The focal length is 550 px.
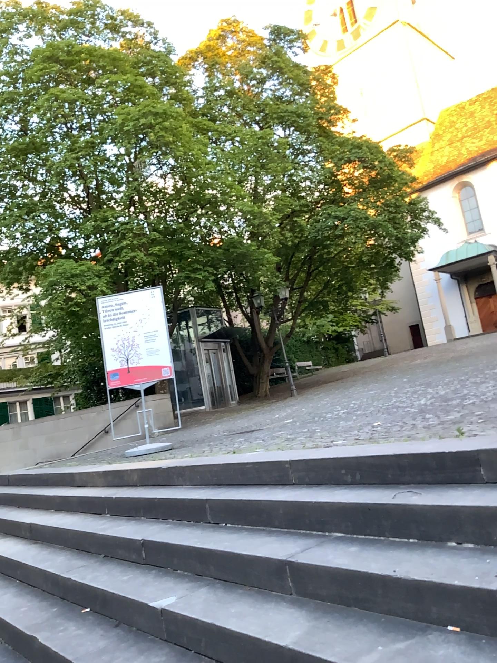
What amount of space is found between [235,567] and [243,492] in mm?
781

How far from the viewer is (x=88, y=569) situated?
131 inches

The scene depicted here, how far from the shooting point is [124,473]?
4.57 meters

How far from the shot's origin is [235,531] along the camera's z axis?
287 centimetres

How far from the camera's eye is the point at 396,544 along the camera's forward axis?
2.14 m

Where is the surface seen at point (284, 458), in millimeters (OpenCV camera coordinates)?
(222, 796, 3240)

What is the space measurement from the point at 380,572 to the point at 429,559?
0.18 m

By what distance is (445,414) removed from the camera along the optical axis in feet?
13.0

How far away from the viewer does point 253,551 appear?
2492mm

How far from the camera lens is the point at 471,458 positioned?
235 cm

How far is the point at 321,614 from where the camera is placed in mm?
2006

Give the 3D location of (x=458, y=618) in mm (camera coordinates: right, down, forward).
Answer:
(656, 916, 1698)

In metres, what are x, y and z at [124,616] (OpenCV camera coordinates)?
(-0.61, 1.45, 2.70)

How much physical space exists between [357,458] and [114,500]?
88.9 inches

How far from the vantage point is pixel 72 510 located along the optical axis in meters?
4.41
